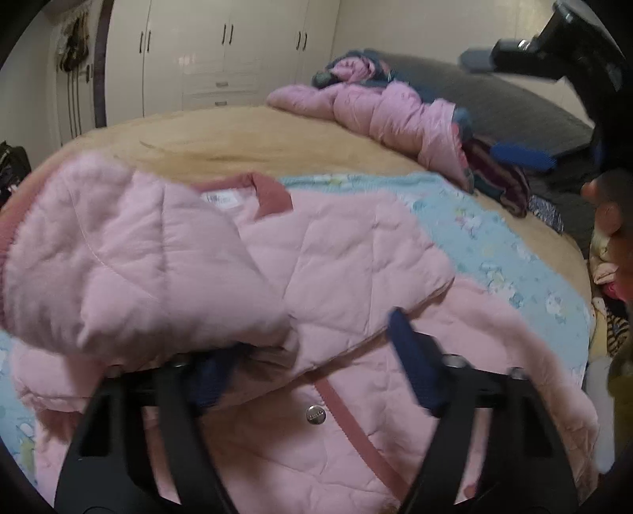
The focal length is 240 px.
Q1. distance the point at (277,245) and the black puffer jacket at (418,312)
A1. I can't find the black puffer jacket in this picture.

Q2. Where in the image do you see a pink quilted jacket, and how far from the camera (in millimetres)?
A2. (355,276), 216 mm

